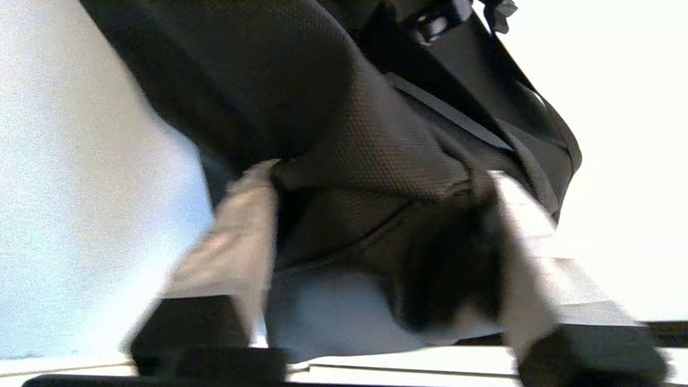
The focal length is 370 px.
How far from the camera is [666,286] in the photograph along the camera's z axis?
1.424 ft

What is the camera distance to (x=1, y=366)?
41.6 centimetres

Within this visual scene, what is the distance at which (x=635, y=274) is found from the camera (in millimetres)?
454

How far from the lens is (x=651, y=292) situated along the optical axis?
44.1 cm

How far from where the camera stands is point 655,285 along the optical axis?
440mm
